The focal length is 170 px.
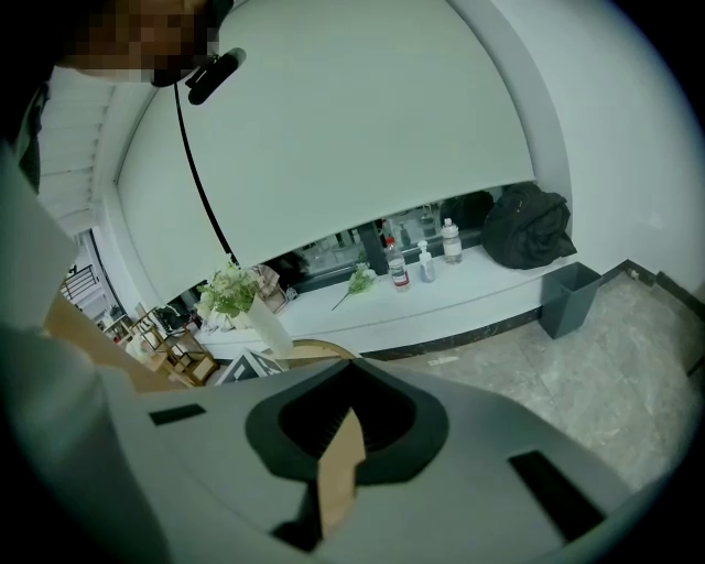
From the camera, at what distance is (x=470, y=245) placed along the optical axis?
775mm

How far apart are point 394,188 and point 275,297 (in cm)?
86.9

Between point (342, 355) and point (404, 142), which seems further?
point (404, 142)

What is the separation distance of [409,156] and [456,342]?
86.9cm

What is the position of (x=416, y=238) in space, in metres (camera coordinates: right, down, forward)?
(0.431, -0.263, 1.059)

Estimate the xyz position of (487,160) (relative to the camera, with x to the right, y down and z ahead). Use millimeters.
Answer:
(577, -504, 503)

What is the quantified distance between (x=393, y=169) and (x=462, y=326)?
2.466 ft

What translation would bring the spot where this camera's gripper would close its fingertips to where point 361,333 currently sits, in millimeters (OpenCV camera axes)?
(49, 209, 647)

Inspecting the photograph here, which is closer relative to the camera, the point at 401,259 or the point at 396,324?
the point at 401,259

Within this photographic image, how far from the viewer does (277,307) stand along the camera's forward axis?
0.951 metres

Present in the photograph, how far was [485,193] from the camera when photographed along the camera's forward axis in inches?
31.04

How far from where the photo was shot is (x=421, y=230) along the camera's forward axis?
1031mm

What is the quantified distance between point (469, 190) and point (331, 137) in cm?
63.1

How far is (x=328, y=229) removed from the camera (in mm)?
762

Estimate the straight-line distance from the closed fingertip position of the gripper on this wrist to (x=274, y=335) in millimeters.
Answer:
407

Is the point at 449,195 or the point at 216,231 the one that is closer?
the point at 449,195

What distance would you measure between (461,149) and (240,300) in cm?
95.2

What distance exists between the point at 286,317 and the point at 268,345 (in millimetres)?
430

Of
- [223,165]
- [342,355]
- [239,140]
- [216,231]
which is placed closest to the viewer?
[342,355]

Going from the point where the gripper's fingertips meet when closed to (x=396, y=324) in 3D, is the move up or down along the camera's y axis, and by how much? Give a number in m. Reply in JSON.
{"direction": "down", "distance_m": 0.154}

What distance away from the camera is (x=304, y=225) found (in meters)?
0.768

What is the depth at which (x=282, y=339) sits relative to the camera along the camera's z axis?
1.479 feet

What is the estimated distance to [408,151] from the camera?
0.559 meters

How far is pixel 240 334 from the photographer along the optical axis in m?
0.921

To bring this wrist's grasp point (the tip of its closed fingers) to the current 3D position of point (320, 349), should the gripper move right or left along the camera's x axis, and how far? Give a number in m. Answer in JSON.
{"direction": "left", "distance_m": 0.092}

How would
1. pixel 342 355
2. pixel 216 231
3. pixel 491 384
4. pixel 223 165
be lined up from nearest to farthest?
1. pixel 342 355
2. pixel 491 384
3. pixel 223 165
4. pixel 216 231

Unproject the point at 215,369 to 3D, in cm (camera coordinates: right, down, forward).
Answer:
(-134.0, 89.9, 121.6)
